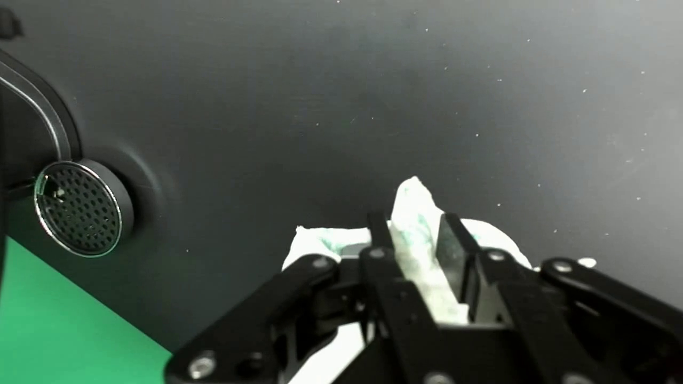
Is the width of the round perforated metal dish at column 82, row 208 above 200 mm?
No.
